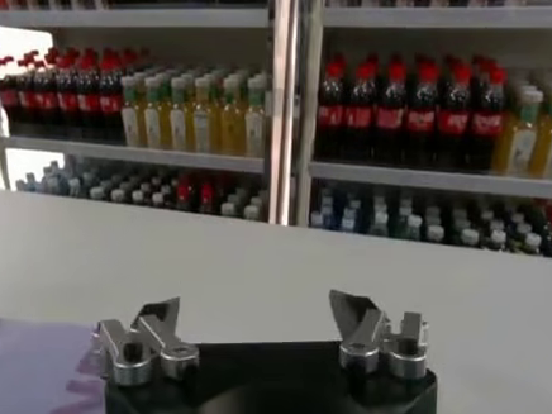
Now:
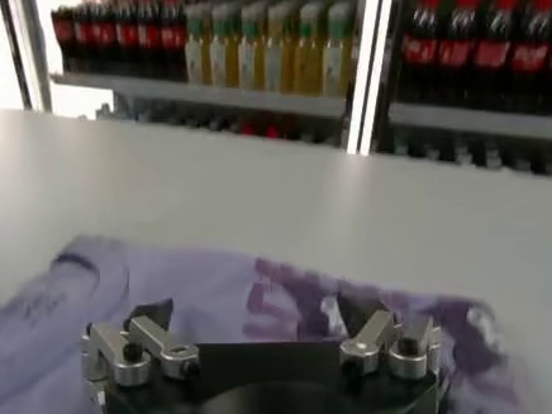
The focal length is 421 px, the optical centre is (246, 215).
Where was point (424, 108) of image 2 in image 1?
[337, 165]
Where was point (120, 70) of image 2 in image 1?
[63, 133]
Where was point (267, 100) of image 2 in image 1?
[199, 160]
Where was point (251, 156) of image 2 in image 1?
[146, 228]
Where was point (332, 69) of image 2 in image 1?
[254, 131]
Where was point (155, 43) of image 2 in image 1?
[94, 109]
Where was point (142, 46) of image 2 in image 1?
[82, 111]
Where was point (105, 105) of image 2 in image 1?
[54, 162]
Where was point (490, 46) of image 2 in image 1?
[387, 111]
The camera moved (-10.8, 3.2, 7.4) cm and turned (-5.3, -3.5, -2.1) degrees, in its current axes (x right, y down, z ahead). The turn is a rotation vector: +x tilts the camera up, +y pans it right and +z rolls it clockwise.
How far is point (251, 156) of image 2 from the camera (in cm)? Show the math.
In image 1: (146, 228)
Lens distortion: small
With the camera's turn undone = (146, 228) rotated by (5.3, 3.5, 2.1) degrees = (173, 186)
Shift in x = 173 − 251 = -78 px
Pixels from centre = 173 − 246 = -73 px
Depth = (focal length × move right − pixels from centre × move ahead) ÷ shift = (421 × (-10.8) − (-73) × 7.4) ÷ (-78) = (-4546.8 − (-540.2)) ÷ (-78) = -4006.6 ÷ (-78) = 51.4 cm
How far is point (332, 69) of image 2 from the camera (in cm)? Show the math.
In image 1: (254, 131)
Lens distortion: small
With the camera's turn undone = (254, 131) rotated by (5.3, 3.5, 2.1) degrees = (284, 90)
Shift in x = 284 − 332 = -48 px
Pixels from centre = 284 − 246 = 38 px
Depth = (focal length × move right − pixels from centre × move ahead) ÷ shift = (421 × (-10.8) − 38 × 7.4) ÷ (-48) = (-4546.8 − 281.2) ÷ (-48) = -4828 ÷ (-48) = 100.6 cm
